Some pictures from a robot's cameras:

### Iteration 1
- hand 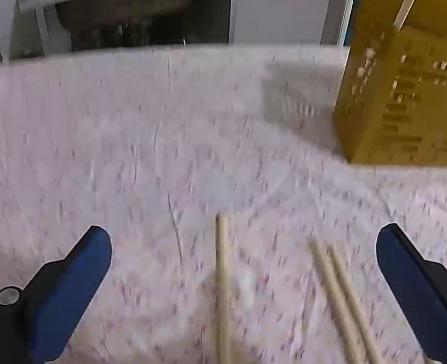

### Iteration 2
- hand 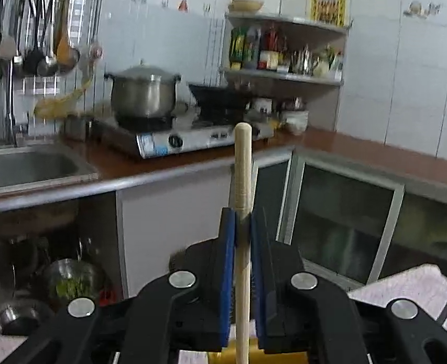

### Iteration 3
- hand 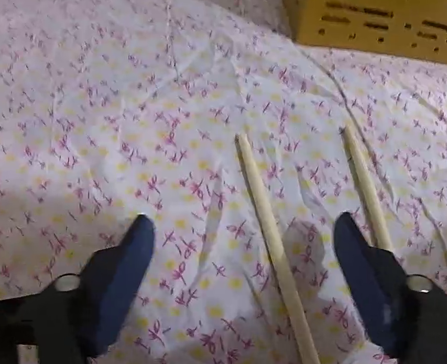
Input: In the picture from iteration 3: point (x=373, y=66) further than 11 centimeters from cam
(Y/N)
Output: Y
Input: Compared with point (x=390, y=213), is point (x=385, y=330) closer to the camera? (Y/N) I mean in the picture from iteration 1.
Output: Y
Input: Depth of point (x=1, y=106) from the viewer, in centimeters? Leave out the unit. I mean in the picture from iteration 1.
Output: 31
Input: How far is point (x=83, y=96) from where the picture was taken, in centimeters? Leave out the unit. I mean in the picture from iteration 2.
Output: 125
